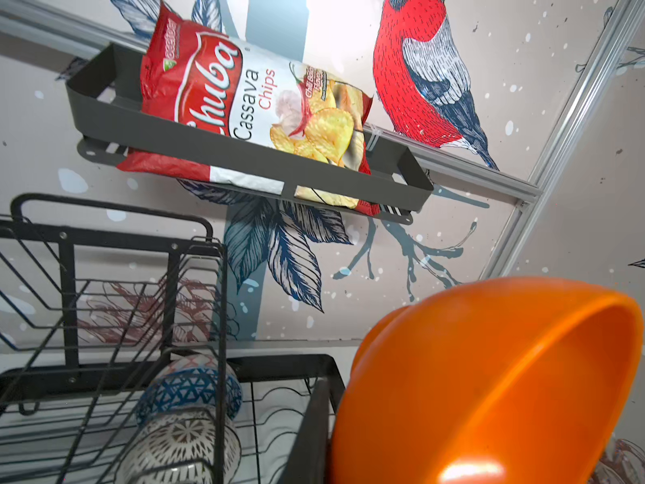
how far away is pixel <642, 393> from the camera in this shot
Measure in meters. That's 0.420 m.
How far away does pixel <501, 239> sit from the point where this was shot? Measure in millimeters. About 661 mm from the camera.
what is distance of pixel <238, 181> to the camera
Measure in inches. Somewhere near 11.9 in.
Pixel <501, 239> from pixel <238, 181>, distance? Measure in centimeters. I'd say 65.8 cm.
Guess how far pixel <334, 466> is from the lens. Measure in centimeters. Roughly 6.3 cm.
